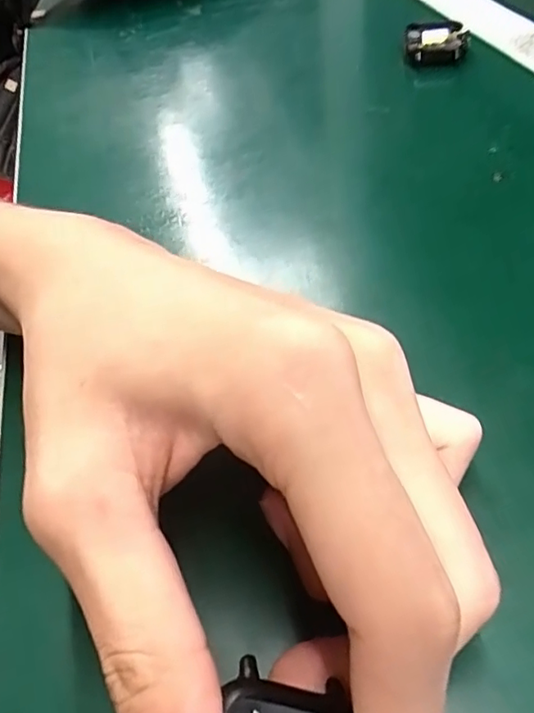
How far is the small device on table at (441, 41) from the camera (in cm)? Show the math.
Edge pixels: (403, 44), (469, 44)
True size ≈ 4.1 cm
Size in the image = 469 - 403 = 66 px
Focal length ≈ 560 px
Distance from the camera = focal length × true size / size in the image = 560 × 4.1 / 66 = 34.8 cm
